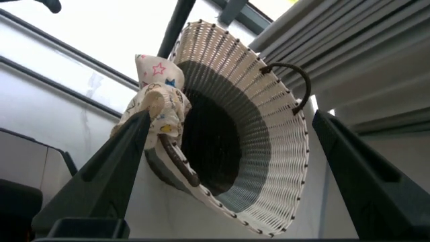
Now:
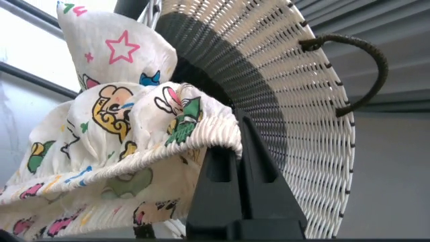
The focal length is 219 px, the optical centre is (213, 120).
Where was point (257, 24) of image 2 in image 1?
[236, 62]
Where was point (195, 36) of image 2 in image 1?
[202, 75]
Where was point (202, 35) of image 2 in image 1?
[207, 73]
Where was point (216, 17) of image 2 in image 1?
[213, 61]
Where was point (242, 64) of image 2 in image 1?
[234, 90]
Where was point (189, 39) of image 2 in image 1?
[199, 77]
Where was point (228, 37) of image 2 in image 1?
[221, 72]
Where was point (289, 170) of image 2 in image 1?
[272, 162]
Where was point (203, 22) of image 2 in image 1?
[206, 65]
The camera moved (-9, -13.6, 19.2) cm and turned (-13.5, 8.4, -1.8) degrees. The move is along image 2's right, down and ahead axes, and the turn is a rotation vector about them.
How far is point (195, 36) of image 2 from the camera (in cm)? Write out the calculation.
Same point in image 1: (202, 75)
Lens distortion: small
With the camera's turn undone = (202, 75) rotated by (13.5, -8.4, 1.8) degrees = (169, 15)
Shift in x = 169 - 195 = -26 px
Pixels from centre = 169 - 213 = -44 px
Depth = (focal length · move right - pixels from centre · move ahead) / shift = (219 · (-9) - (-44) · 19.2) / (-26) = (-1971 - (-844.8)) / (-26) = -1126.2 / (-26) = 43.3 cm
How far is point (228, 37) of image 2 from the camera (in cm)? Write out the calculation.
Same point in image 1: (221, 72)
Lens distortion: small
With the camera's turn undone = (221, 72) rotated by (13.5, -8.4, 1.8) degrees = (190, 13)
Shift in x = 190 - 228 = -38 px
Pixels from centre = 190 - 213 = -23 px
Depth = (focal length · move right - pixels from centre · move ahead) / shift = (219 · (-9) - (-23) · 19.2) / (-38) = (-1971 - (-441.6)) / (-38) = -1529.4 / (-38) = 40.2 cm
